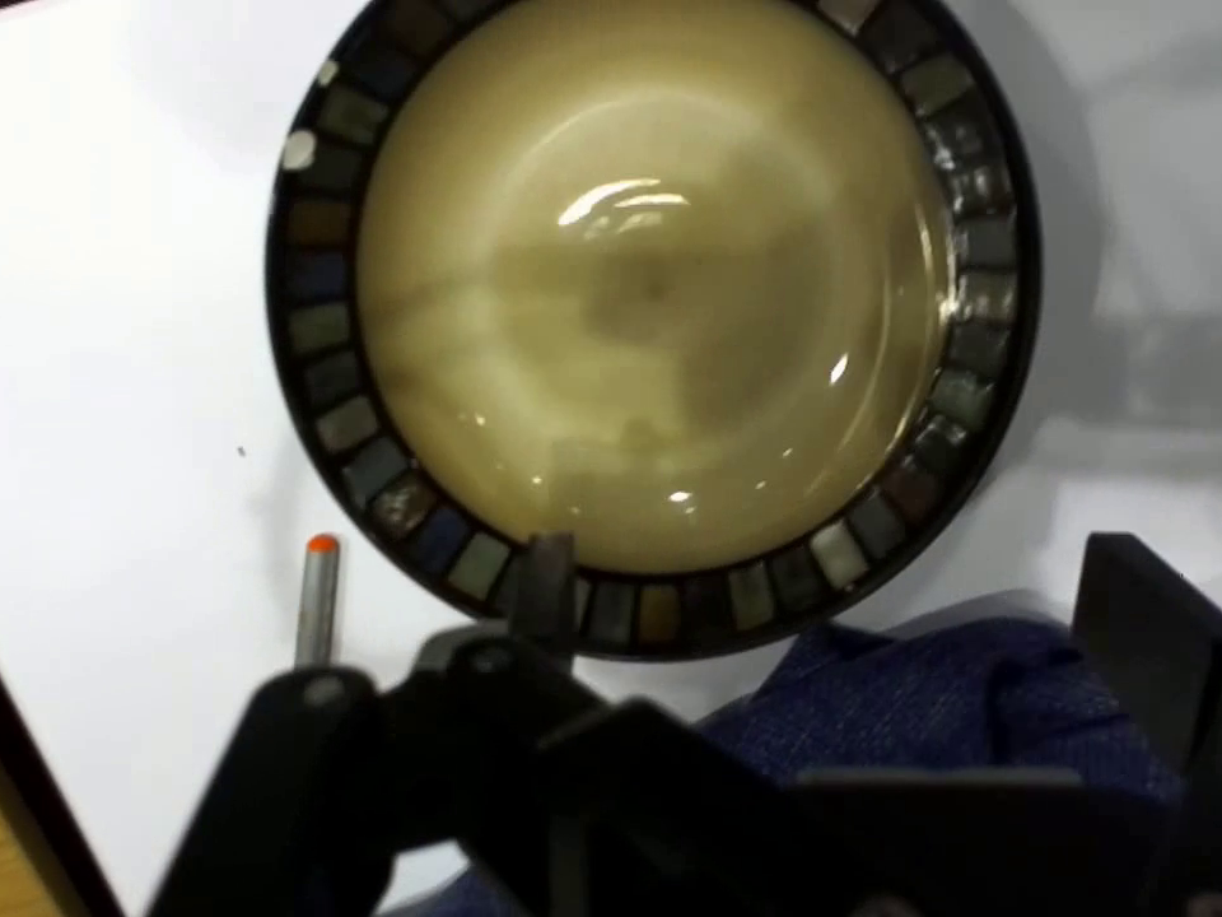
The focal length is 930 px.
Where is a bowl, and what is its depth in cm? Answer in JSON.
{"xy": [654, 269], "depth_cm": 28.8}
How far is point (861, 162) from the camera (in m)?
0.265
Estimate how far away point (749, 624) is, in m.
0.275
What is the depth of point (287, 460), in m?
0.326
